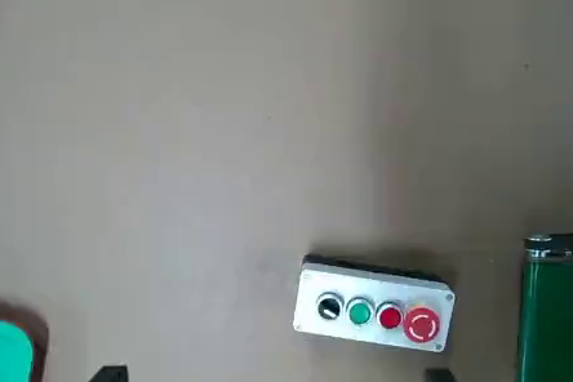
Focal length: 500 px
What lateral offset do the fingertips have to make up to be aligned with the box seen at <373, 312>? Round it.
Right by 0.07 m
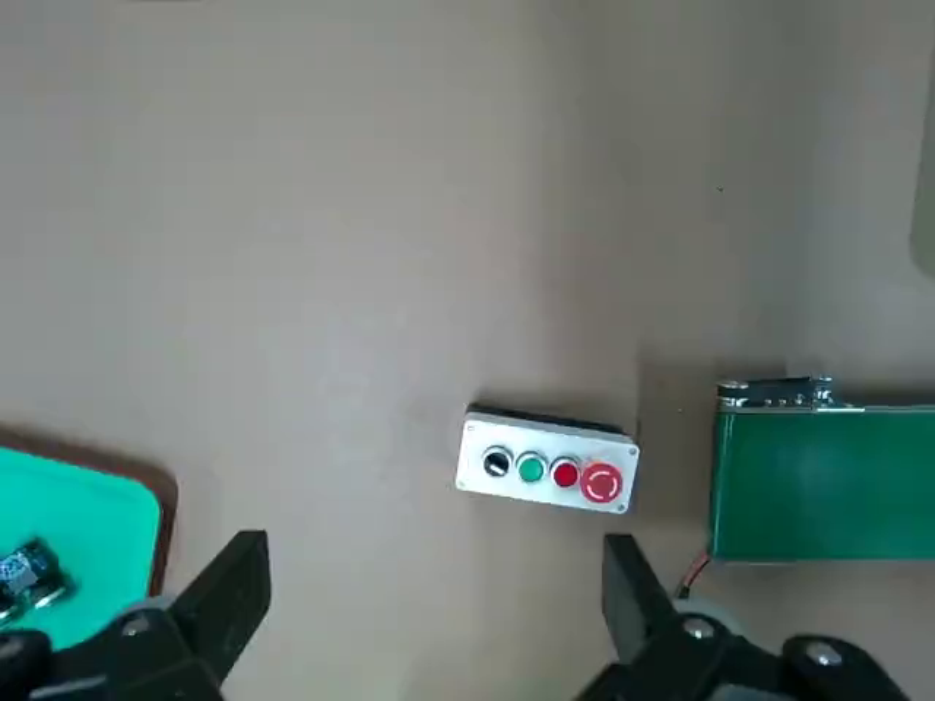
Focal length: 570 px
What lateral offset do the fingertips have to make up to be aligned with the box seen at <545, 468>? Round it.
Right by 0.07 m
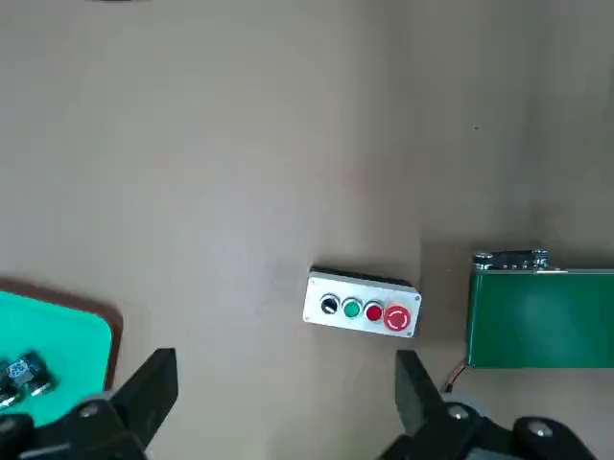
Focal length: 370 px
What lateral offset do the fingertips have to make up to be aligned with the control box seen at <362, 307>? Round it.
Right by 0.08 m
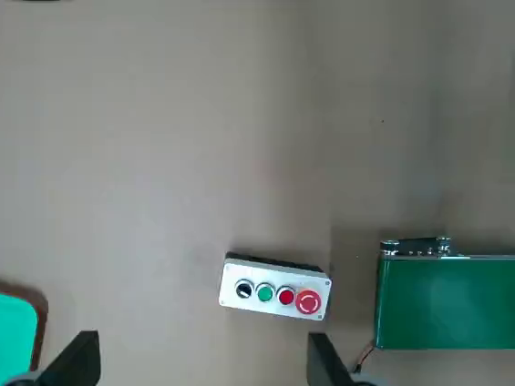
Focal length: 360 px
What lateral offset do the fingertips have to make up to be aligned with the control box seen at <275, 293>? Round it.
Right by 0.08 m
